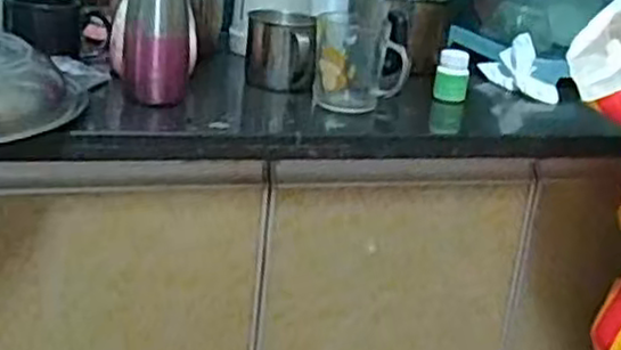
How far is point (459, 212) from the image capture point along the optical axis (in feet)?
3.252

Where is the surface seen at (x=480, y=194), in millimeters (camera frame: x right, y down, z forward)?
(209, 24, 989)

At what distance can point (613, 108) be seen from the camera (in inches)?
30.41

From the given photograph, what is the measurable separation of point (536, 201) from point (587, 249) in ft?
0.458

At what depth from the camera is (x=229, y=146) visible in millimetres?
849

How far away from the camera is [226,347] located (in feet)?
3.197

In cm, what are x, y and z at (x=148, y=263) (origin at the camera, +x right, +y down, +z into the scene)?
(-17.2, 9.5, 90.4)

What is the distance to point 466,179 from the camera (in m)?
0.970

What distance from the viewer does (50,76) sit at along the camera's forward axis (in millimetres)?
834

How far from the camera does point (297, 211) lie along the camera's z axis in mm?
935

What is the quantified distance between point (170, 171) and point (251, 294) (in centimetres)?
18.8

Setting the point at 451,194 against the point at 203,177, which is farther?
the point at 451,194

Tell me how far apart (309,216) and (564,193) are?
365mm

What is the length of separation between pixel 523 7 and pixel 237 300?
0.673 metres

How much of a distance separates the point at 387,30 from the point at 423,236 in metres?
0.253

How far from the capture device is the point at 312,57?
38.10 inches

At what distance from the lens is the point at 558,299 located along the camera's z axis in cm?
111.1

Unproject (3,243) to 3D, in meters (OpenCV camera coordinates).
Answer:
(-0.300, 0.066, 0.840)

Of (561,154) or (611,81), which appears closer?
(611,81)

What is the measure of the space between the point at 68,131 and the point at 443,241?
45.7 centimetres
